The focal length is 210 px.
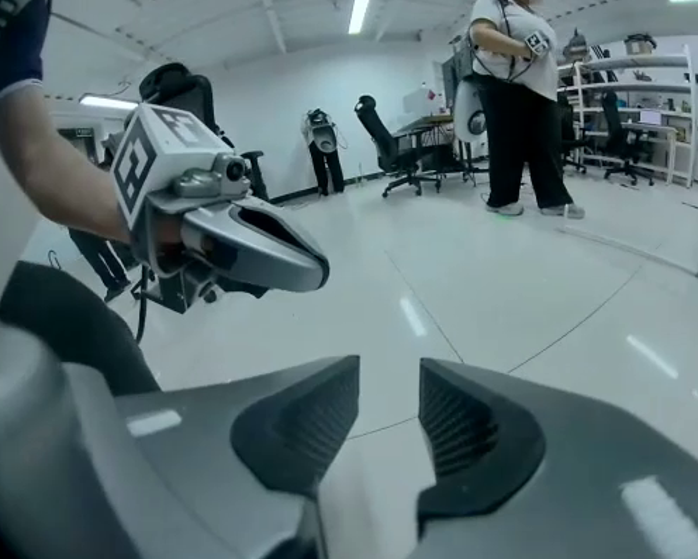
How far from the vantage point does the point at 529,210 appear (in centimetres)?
101.6

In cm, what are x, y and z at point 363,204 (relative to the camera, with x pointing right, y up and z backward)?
(13.3, 73.7, -201.2)

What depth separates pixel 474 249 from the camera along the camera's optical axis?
0.831 meters

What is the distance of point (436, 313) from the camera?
60.5cm

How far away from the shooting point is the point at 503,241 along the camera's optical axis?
0.818m

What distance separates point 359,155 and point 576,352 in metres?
3.836

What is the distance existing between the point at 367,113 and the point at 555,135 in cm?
153.2

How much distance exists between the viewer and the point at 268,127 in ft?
9.747

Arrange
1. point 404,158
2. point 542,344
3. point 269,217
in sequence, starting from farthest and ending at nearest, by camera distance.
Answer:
point 404,158 → point 542,344 → point 269,217

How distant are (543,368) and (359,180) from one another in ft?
12.350

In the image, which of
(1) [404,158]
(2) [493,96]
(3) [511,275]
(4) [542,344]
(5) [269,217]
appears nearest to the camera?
(5) [269,217]

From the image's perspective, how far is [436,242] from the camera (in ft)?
3.228

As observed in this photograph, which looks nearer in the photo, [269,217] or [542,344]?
[269,217]

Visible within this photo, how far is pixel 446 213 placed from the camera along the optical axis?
130.9 centimetres

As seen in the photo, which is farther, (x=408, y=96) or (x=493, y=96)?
(x=408, y=96)

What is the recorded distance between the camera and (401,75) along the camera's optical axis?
269.1cm

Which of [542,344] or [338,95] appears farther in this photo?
[338,95]

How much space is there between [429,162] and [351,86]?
1.959 meters

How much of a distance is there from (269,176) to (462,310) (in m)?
3.692

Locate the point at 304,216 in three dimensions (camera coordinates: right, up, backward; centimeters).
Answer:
(-48.5, 66.4, -221.3)

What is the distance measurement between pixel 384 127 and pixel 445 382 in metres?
2.160

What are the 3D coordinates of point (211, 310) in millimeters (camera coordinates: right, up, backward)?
(-663, -158, -976)

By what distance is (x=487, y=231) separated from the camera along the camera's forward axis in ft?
3.092
